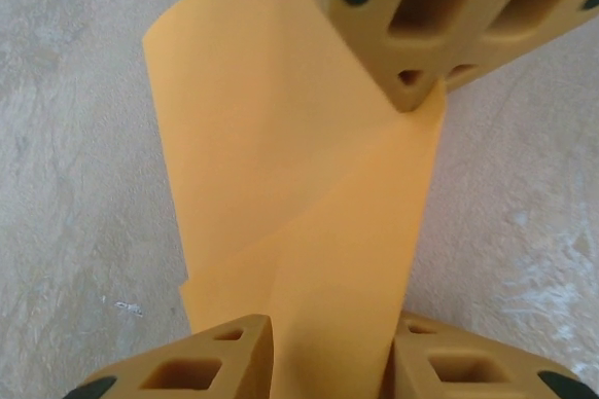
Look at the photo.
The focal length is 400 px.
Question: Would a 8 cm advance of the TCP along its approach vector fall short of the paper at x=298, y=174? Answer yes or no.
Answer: No.

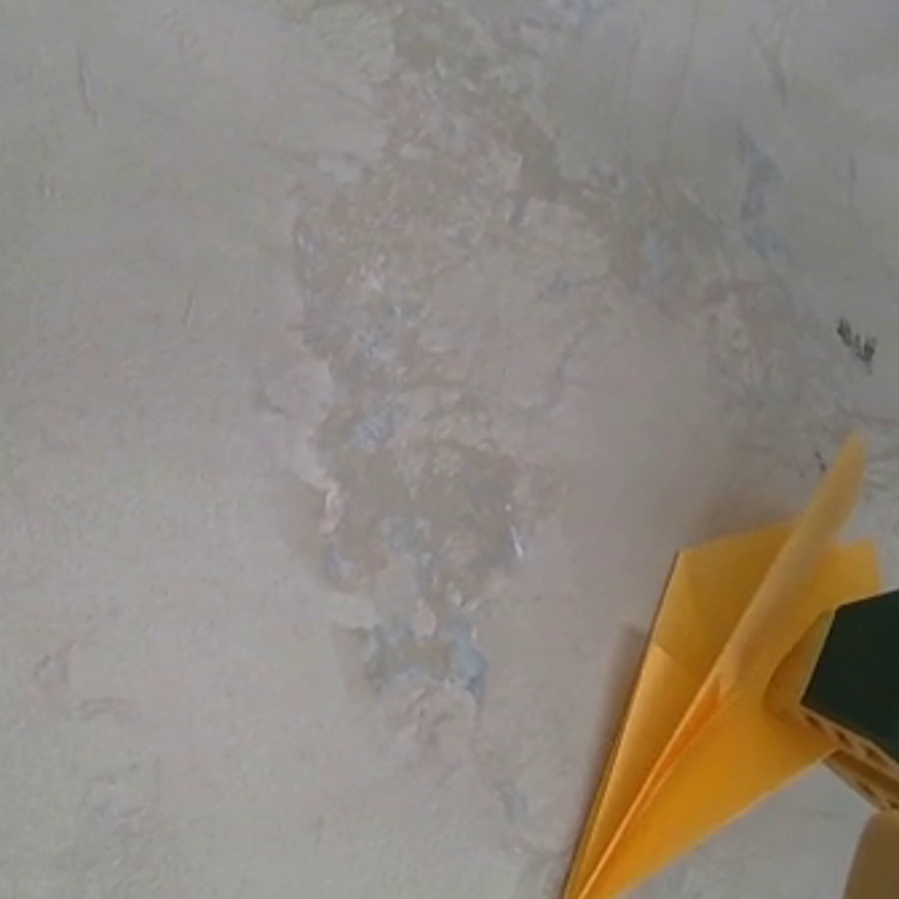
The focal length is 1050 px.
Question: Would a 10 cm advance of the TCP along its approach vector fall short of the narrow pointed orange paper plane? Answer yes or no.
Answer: Yes.

